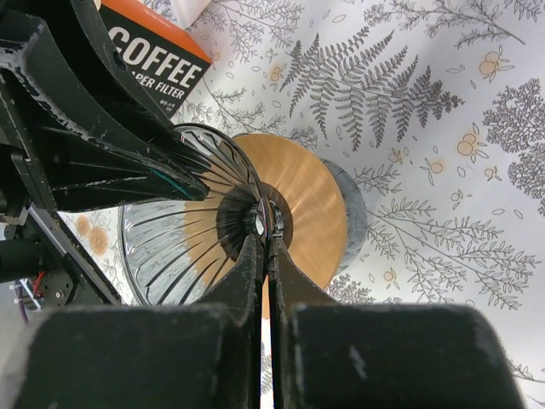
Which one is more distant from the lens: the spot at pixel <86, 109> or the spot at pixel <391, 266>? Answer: the spot at pixel <391, 266>
